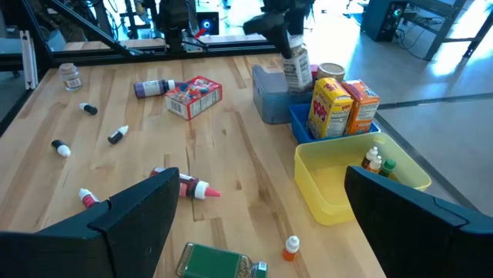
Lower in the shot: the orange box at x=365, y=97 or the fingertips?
The fingertips.
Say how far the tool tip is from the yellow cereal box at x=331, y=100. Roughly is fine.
14 in.
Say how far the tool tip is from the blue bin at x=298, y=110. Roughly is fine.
17 in.
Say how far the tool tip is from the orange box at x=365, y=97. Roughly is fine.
15 in.
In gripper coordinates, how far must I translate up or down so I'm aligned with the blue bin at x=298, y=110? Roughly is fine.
Down by 3 in.
